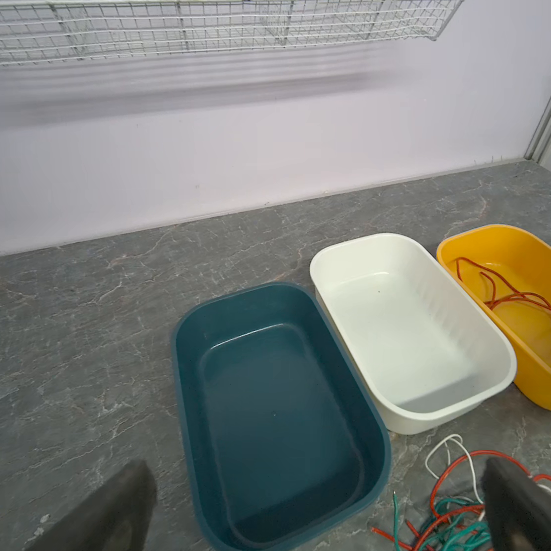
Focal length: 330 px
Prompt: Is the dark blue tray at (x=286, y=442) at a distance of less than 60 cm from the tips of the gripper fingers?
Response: yes

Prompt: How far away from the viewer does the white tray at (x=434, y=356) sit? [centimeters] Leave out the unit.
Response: 41.6

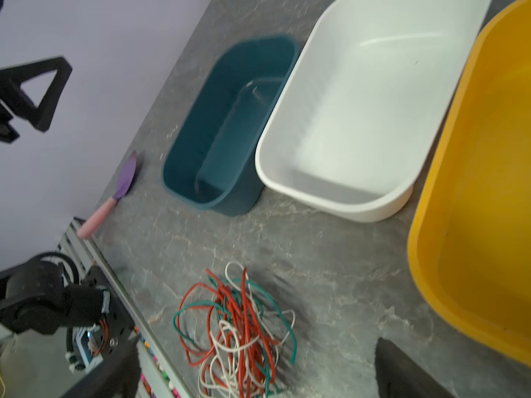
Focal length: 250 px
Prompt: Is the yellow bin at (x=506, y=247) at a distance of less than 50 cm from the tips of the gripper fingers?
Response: yes

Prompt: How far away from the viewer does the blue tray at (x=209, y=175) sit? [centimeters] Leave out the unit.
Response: 41.2

